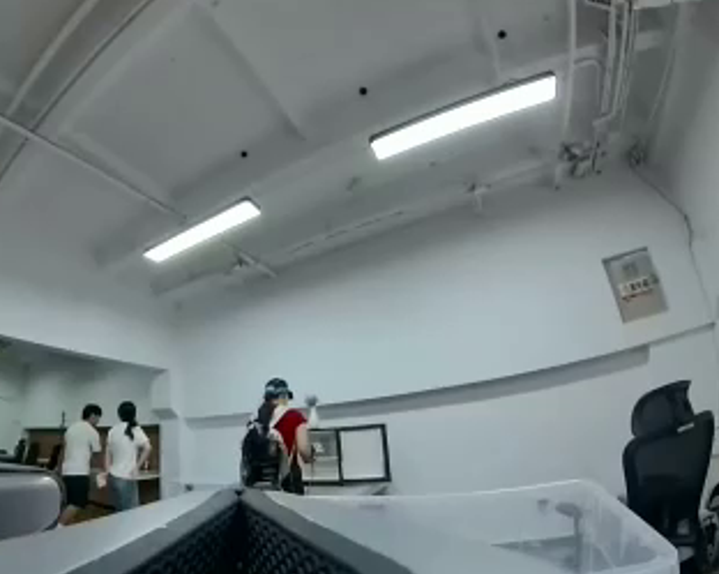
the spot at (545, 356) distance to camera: 293 cm
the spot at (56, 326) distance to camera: 258 cm
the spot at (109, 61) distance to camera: 158 cm
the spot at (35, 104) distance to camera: 165 cm
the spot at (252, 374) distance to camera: 369 cm
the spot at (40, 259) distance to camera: 257 cm
